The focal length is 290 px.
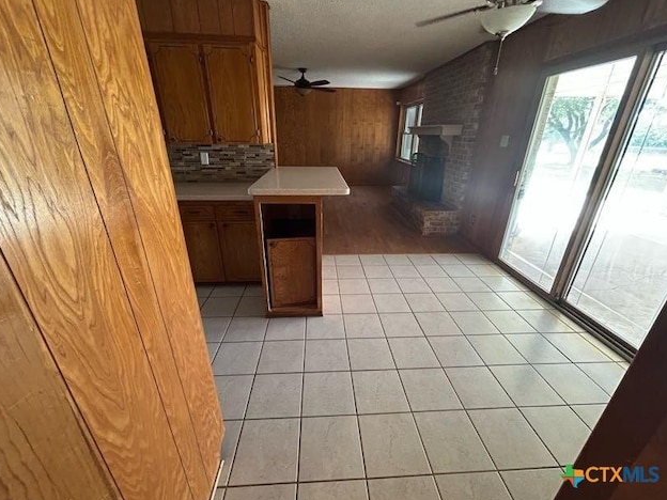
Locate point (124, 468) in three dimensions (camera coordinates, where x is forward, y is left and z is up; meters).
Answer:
(0.65, 0.46, -0.49)

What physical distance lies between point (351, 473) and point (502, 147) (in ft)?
10.8

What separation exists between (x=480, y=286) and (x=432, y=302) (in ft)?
2.09

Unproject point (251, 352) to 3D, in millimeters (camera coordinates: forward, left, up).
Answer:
(1969, 554, -695)

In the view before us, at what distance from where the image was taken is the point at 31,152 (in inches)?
17.5

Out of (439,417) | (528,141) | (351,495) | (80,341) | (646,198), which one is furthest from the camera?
(528,141)

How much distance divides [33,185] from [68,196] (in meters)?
0.07

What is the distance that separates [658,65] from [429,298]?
2.14m

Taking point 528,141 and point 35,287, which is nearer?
point 35,287

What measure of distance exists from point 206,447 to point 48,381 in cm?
87

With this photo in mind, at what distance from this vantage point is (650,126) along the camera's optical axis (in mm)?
1826

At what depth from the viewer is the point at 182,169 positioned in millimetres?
2854

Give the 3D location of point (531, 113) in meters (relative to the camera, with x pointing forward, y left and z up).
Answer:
(2.71, -1.90, 1.30)

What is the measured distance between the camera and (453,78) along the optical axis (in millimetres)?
4244

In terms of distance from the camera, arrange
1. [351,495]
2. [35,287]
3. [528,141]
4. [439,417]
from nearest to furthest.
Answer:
[35,287]
[351,495]
[439,417]
[528,141]

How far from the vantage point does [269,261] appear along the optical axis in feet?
7.17

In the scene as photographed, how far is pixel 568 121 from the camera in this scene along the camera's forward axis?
2455 mm

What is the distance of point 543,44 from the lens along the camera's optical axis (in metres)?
2.51

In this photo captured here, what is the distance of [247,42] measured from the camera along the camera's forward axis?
2.31 meters

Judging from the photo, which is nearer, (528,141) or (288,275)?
(288,275)

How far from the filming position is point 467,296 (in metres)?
2.64

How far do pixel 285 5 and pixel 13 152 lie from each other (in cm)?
292

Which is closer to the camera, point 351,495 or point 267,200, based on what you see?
point 351,495
